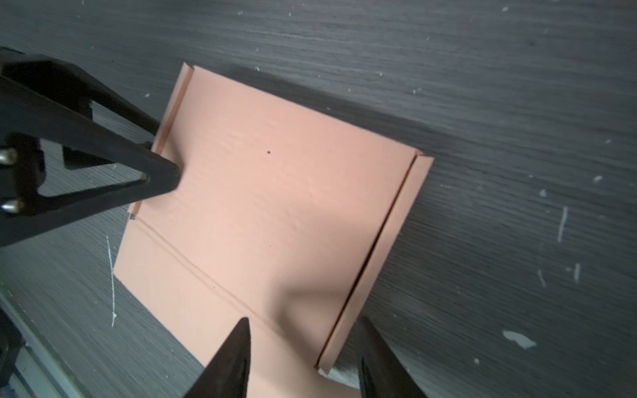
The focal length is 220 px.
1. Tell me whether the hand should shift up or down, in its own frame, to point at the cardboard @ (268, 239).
It's up.
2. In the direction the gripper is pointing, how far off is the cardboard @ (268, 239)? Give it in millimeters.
31 mm or so.
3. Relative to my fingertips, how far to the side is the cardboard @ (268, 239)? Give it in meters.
Approximately 0.016 m left.
